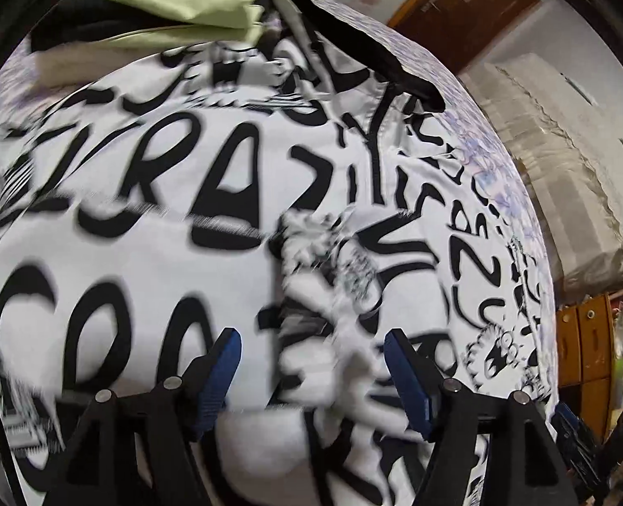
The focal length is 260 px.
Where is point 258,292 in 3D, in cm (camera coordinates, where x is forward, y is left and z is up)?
(14.1, 3.0, -2.2)

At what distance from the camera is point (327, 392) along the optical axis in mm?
130

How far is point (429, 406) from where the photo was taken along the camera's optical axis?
6.4 centimetres

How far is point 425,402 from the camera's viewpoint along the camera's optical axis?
6.5cm

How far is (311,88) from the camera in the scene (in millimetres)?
214

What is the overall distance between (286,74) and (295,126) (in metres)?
0.063

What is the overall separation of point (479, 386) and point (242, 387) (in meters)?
0.227

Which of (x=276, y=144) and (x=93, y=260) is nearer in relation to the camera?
(x=93, y=260)

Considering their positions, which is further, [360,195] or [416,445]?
[360,195]

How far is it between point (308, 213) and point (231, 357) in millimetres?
112

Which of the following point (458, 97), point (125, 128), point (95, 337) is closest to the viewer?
point (95, 337)

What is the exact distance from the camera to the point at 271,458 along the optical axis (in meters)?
0.100

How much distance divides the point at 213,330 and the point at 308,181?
0.124 metres

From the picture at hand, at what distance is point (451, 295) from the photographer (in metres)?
0.218

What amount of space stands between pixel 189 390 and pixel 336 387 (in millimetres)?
92

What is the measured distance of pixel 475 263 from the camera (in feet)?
0.825

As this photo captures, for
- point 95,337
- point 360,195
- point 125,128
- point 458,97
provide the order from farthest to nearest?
point 458,97 > point 360,195 > point 125,128 > point 95,337

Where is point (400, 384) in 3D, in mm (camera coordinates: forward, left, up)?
(86, -35, -50)

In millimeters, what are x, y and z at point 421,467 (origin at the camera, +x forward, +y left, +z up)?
(127, -83, -156)

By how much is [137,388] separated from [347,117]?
276mm

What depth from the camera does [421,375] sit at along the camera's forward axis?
7.7 centimetres

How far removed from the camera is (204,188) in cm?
14.1

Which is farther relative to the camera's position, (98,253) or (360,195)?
(360,195)
